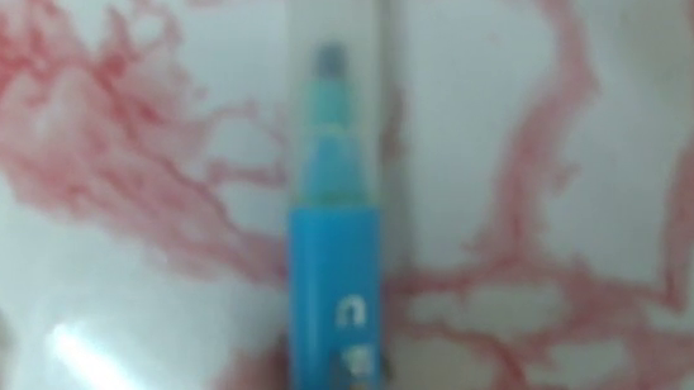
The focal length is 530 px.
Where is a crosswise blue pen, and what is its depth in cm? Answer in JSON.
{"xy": [336, 356], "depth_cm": 8.0}
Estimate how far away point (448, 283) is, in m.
0.093
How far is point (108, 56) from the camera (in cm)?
9.4
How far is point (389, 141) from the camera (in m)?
0.093
